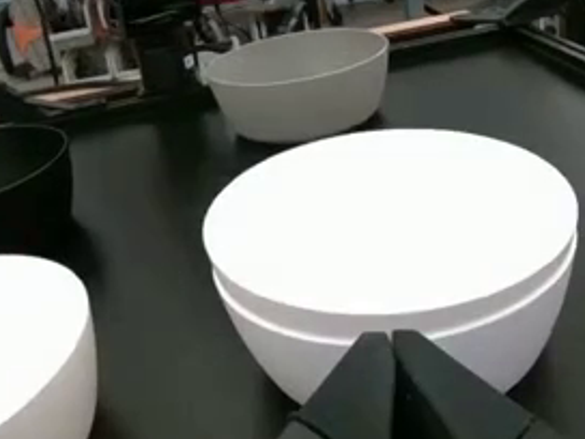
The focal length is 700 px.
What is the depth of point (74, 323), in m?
0.295
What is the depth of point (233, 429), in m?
0.306
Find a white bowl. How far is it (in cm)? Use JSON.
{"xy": [319, 89], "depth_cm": 54.2}
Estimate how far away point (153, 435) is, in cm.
30.9
